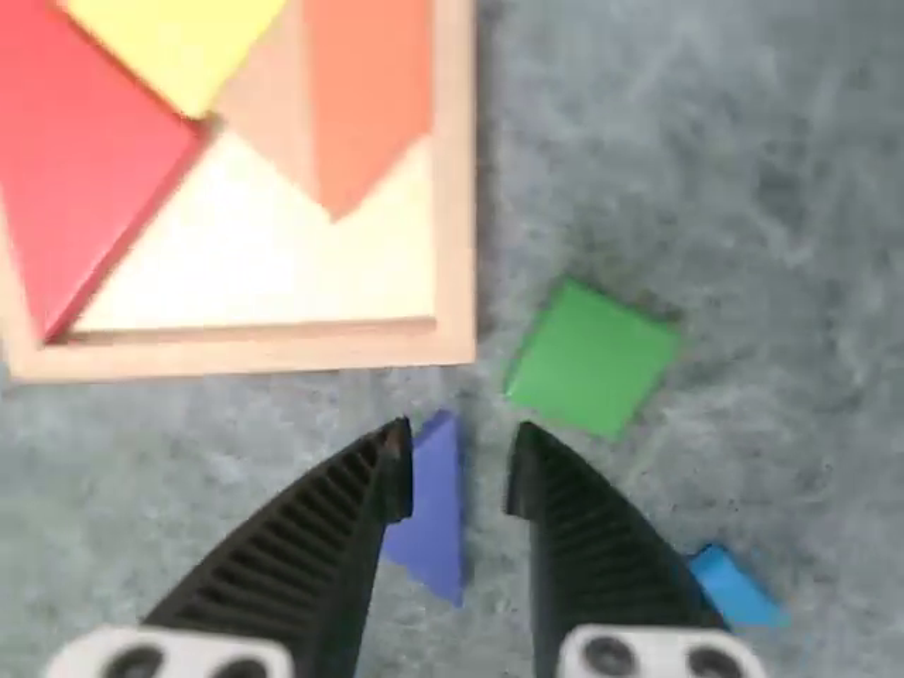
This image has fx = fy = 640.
Measured in 3D, the distance from the green square at <589, 355> to the dark blue triangle at <431, 493> is six centimetres.
To fit around the green square at <589, 355>, the fingers should spread four centimetres.
Seen from the camera, the dark blue triangle at <431, 493> lies at a depth of eighteen centimetres.
